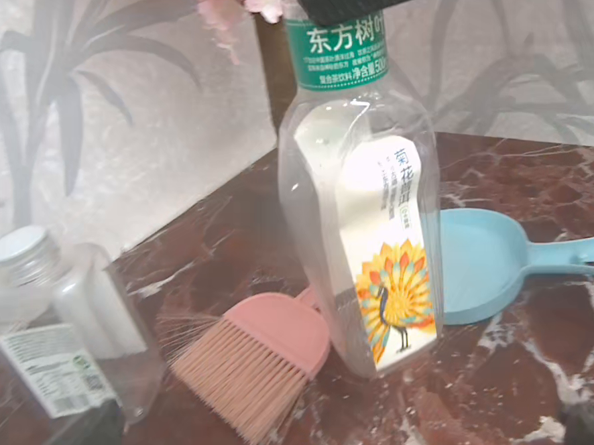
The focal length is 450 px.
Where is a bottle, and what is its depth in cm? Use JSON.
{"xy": [357, 134], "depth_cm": 19.5}
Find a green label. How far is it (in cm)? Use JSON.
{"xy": [338, 55], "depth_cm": 18.2}
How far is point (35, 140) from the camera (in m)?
0.54
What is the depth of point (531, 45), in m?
0.65
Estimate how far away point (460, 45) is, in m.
0.71
